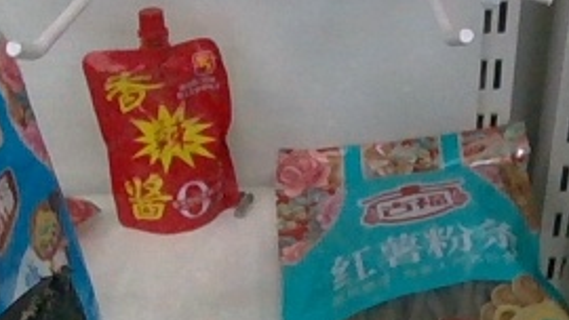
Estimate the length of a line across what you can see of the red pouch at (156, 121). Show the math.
Real size ≈ 9.4 cm
Edge pixels: (103, 134), (230, 104)
Size in pixels = √((230 - 103)² + (134 - 104)²) = 130 px
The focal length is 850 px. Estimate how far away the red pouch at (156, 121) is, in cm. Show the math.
Depth = focal length × real size / size in pixels = 850 × 9.4 / 130 = 61.5 cm
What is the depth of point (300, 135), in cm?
68.4
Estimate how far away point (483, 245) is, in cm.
54.8
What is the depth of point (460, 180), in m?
0.632
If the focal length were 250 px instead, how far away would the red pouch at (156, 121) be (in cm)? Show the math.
Depth = focal length × real size / size in pixels = 250 × 9.4 / 130 = 18.1 cm
